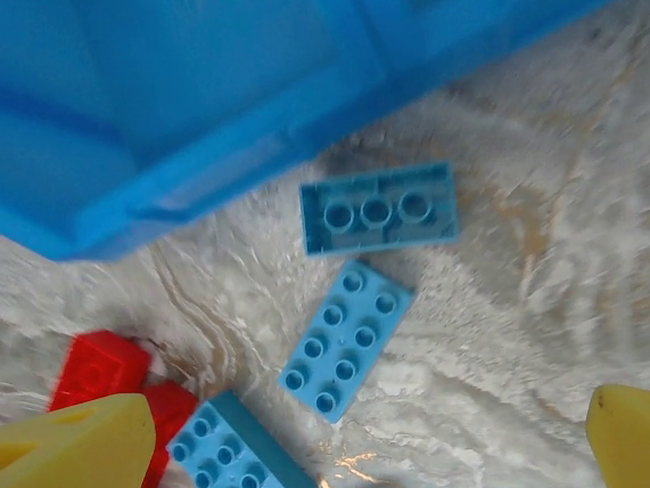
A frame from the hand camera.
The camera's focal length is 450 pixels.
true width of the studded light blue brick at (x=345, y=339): 3 cm.
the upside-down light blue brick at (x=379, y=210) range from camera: 19 cm.
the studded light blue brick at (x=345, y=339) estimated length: 6 cm.
